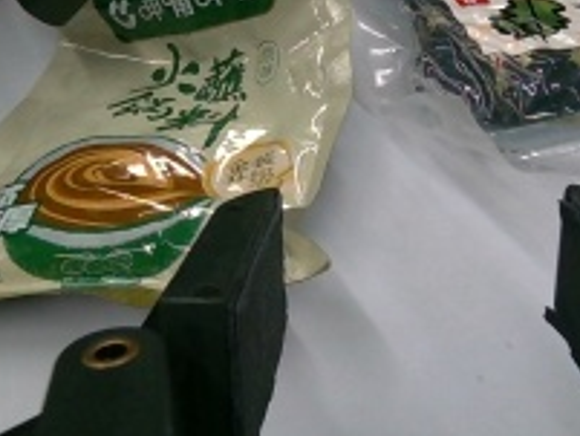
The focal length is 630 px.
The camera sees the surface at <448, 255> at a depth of 7.4 in.
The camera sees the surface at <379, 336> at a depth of 6.8 in.
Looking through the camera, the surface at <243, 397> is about 3.0 in away.
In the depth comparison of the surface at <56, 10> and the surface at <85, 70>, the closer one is the surface at <56, 10>.
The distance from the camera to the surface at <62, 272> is 6.9 in.
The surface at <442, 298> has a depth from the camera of 7.0 in.
